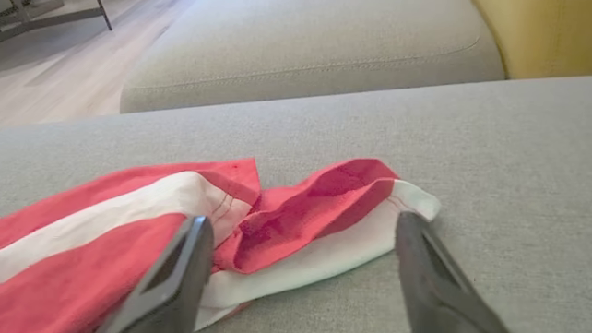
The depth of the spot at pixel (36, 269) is 21.1 cm.
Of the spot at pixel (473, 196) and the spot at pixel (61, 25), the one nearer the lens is the spot at pixel (473, 196).
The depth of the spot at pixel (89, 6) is 295.6 cm.
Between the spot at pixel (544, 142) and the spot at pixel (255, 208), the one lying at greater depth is the spot at pixel (544, 142).
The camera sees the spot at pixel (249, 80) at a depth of 63.9 cm.
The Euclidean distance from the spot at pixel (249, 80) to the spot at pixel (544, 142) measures 41.6 cm.
